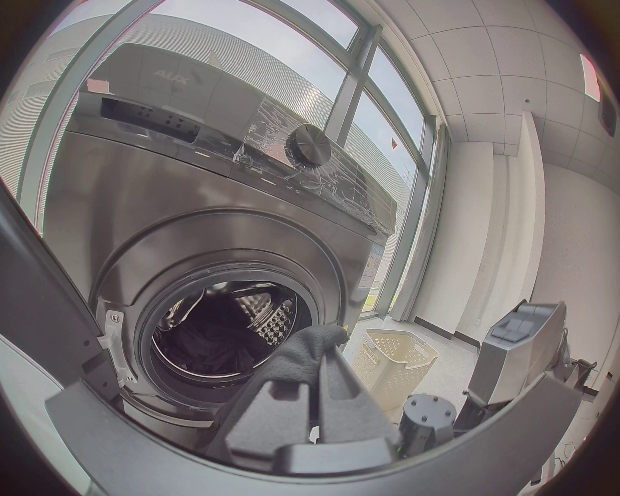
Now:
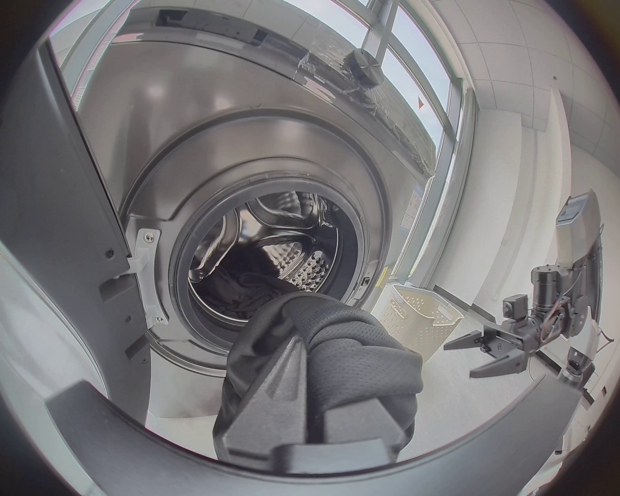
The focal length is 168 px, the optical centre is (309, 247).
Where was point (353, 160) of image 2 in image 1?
[297, 242]
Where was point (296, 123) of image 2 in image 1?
[238, 218]
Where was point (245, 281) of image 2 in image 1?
[211, 335]
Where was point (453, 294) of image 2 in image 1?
[434, 324]
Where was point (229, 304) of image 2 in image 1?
[196, 357]
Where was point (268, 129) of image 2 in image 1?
[207, 228]
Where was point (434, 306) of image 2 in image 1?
[410, 345]
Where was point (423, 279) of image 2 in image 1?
[404, 311]
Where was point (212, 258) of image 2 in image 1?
[180, 309]
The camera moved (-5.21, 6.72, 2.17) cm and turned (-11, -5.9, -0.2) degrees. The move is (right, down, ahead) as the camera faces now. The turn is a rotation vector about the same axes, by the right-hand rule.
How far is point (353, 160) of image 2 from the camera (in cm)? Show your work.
Same point in image 1: (297, 242)
Lens distortion: too large to triangulate
Depth by eye ≈ 21.2 cm
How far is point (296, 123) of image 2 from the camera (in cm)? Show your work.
Same point in image 1: (238, 218)
Lens distortion: too large to triangulate
Depth by eye ≈ 15.6 cm
